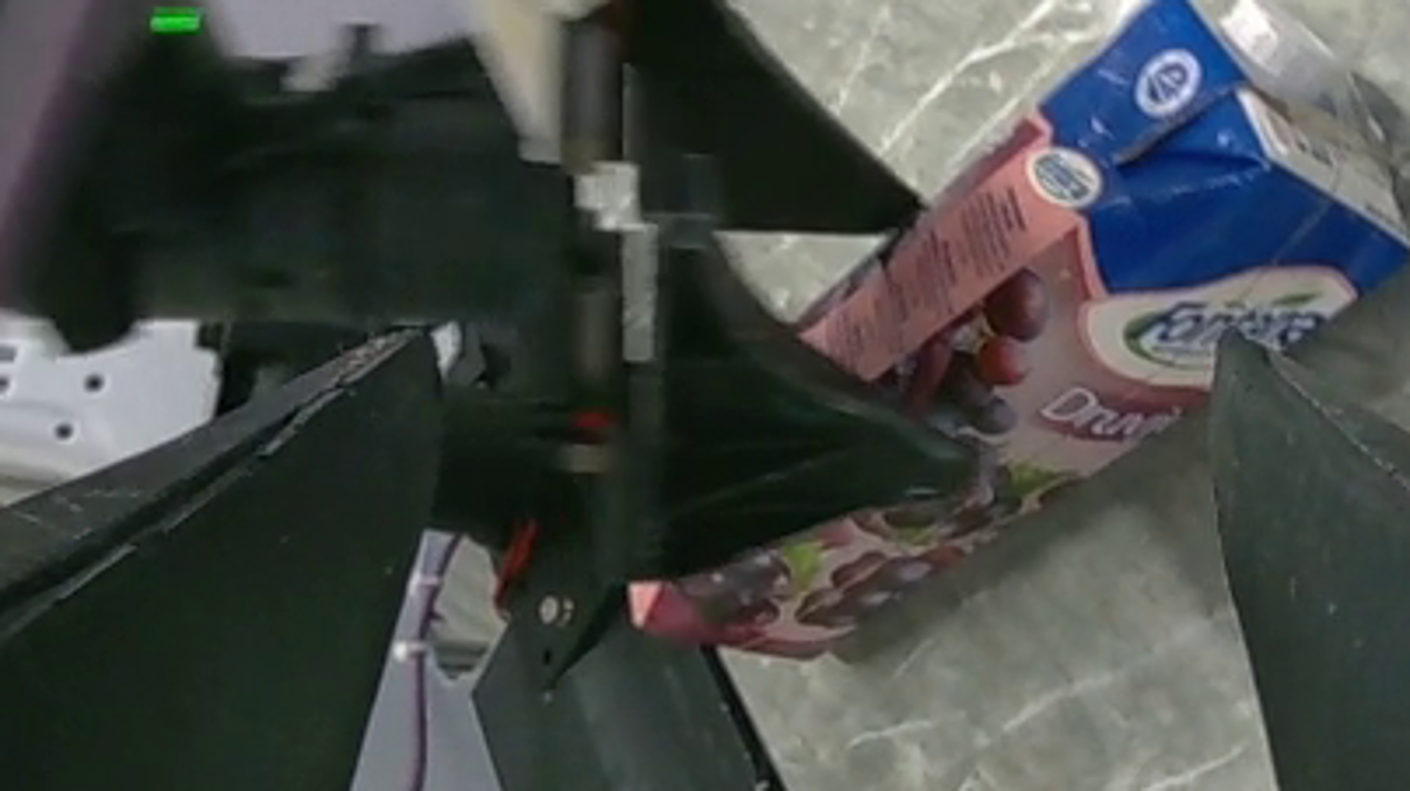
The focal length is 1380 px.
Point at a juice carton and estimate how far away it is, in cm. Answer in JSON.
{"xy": [1194, 194], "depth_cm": 29.8}
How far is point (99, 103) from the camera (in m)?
0.214
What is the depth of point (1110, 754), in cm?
35.0
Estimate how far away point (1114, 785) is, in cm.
34.7
